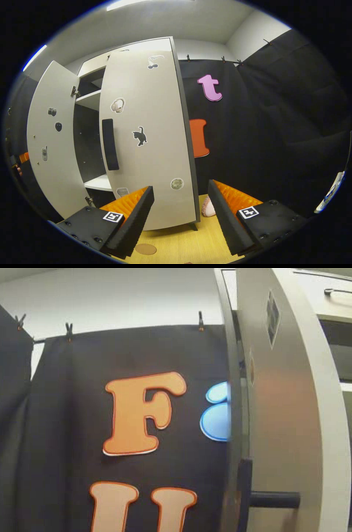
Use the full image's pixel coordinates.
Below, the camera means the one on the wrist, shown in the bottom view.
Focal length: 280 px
Question: In this picture, how far from the camera is pixel (24,358)? No need to be exact. Reply in plain English.
Answer: The distance between the lens and pixel (24,358) is 97 centimetres.

Question: Work out how far pixel (84,336) is from the camera's viewpoint. No need to be exact. Reply in plain English.
Answer: The range from the camera to pixel (84,336) is 113 centimetres.

Question: Order pixel (3,514) and pixel (232,298) by distance to the camera: which is closest? Reply in plain English.
Answer: Of pixel (3,514) and pixel (232,298), nearest the camera position is pixel (232,298).

Question: Tell me if pixel (99,508) is beyond 160 centimetres from the camera. (yes/no)
Answer: No

Question: At what distance from the camera does pixel (177,441) appear? No need to be exact. Reply in plain English.
Answer: The scene depth at pixel (177,441) is 86 centimetres.

